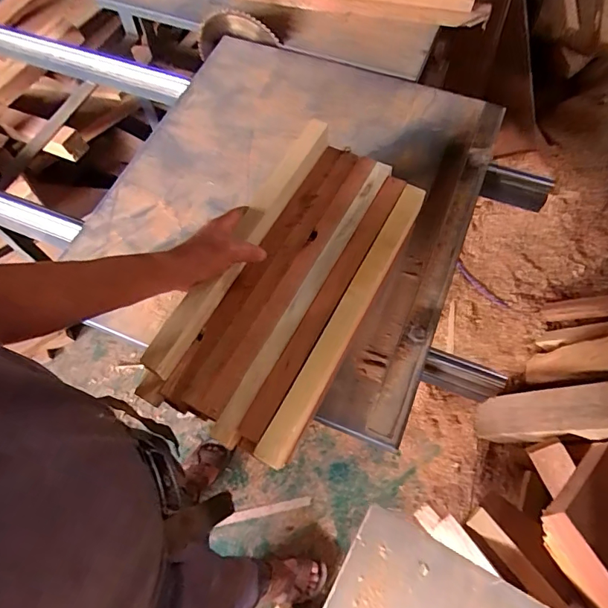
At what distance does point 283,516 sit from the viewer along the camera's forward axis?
1.264 m

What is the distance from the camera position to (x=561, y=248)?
61.53 inches

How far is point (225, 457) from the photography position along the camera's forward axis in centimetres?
131.1

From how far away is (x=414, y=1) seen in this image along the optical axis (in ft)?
3.206

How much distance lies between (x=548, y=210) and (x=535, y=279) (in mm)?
275

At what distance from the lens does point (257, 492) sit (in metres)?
1.280

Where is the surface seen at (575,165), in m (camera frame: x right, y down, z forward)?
(0.972, -0.495, 1.625)

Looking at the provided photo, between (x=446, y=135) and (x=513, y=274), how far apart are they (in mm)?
813

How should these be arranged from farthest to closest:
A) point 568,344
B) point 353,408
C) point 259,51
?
point 568,344 > point 259,51 > point 353,408

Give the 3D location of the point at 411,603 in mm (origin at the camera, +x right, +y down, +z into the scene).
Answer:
(118, 329, 499)

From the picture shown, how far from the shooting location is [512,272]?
4.993ft

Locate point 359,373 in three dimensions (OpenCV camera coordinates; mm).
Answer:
(83, 104, 683)

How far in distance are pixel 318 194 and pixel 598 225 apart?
1349 millimetres

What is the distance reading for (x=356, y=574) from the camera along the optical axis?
51.4 centimetres

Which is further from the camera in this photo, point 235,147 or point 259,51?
point 259,51

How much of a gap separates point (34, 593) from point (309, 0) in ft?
3.847

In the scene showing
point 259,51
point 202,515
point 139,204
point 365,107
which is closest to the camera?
point 202,515

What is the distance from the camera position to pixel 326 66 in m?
0.978

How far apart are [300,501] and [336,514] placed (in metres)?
0.104

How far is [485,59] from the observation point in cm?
122.0

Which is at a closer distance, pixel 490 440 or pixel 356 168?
pixel 356 168

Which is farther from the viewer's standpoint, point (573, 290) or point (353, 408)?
point (573, 290)

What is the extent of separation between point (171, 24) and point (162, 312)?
77.3 cm
